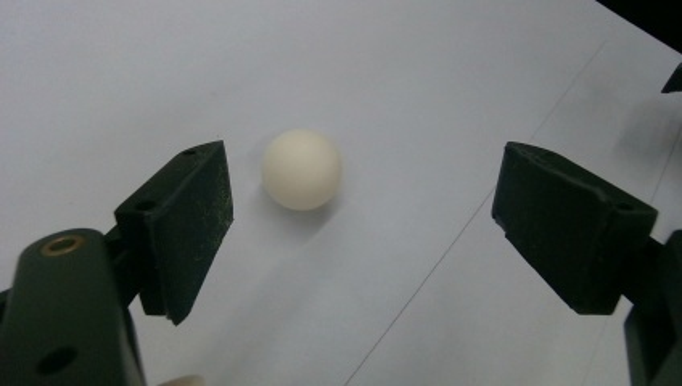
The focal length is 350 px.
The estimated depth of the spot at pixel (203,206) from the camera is 3 inches.
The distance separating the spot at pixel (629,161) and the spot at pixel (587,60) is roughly 4 inches.
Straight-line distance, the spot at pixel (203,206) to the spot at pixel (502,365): 6 inches.
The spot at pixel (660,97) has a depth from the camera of 13 inches.
